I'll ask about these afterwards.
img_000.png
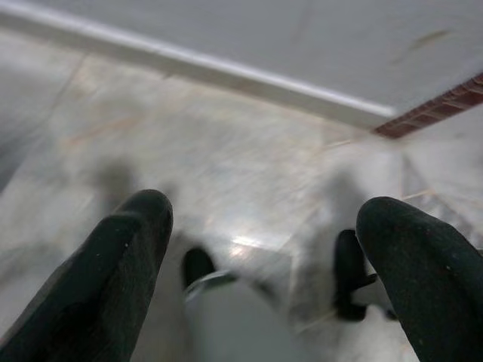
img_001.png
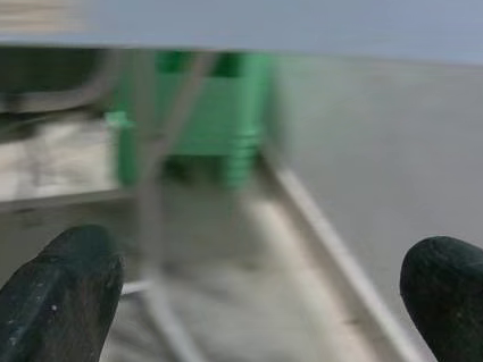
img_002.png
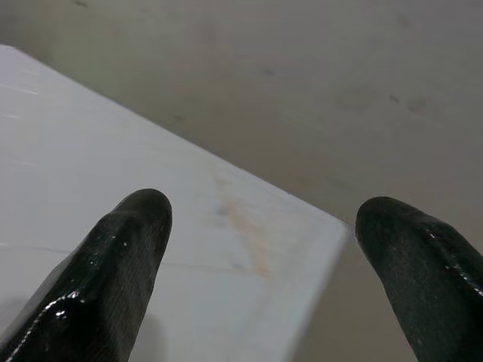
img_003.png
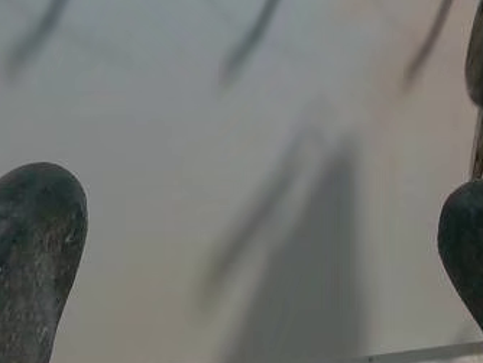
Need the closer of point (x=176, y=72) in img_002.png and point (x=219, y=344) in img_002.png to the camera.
point (x=219, y=344) in img_002.png
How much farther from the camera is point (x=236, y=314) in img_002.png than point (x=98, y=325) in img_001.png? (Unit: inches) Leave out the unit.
5.1
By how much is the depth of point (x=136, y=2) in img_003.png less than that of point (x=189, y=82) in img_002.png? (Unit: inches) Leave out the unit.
25.0
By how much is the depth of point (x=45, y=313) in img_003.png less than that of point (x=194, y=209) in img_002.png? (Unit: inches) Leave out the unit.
9.1
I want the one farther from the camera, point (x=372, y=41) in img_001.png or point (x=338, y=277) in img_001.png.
point (x=338, y=277) in img_001.png
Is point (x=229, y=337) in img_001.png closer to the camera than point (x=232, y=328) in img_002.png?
no
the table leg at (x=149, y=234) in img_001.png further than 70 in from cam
no
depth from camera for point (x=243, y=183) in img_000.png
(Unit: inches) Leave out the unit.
26.5
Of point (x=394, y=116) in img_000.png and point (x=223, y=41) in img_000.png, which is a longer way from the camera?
point (x=394, y=116) in img_000.png
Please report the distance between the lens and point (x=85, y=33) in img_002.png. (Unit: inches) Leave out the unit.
33.7
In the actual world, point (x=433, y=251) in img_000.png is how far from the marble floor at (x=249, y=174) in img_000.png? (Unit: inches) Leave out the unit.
24.1
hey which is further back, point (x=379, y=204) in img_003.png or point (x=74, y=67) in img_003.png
point (x=379, y=204) in img_003.png
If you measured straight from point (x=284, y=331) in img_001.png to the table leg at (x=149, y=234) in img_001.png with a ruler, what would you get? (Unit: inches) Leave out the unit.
13.5
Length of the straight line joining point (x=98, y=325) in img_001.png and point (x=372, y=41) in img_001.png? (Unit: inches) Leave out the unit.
5.7
